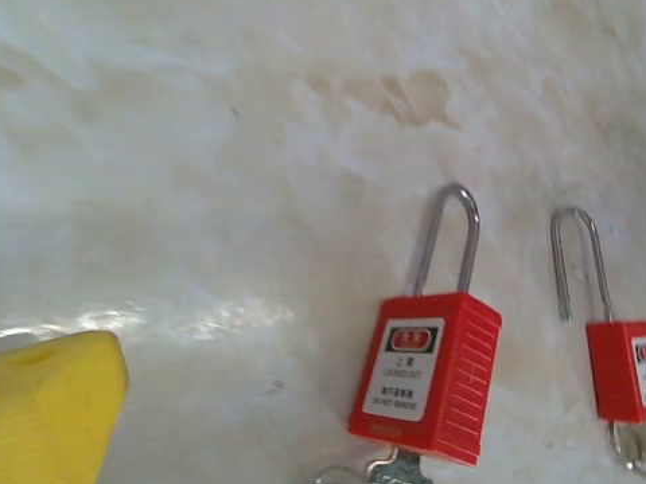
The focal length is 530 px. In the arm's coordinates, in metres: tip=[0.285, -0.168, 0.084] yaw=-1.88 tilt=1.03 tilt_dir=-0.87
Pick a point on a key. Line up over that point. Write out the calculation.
Key: at (390, 469)
Going straight down, the gripper lands at: (214, 362)
Error right in the image ≈ 0.049 m
Error up in the image ≈ -0.029 m
Image right, in the arm's axes = (cos(yaw), sin(yaw)) = (cos(-1.88), sin(-1.88)) = (-0.304, -0.953)
Image up, in the arm's axes = (-sin(yaw), cos(yaw)) = (0.953, -0.304)
Move = error right · image right + error up · image up = 0.049 · (-0.304, -0.953) + (-0.029) · (0.953, -0.304) = (-0.043, -0.038) m
Target = tip + move = (0.285, -0.168) + (-0.043, -0.038) = (0.242, -0.206) m
Distance to move = √((-0.043)² + (-0.038)²) = 0.057 m
Lined up already (within 0.02 m)? 0.057 ≥ 0.02, so no
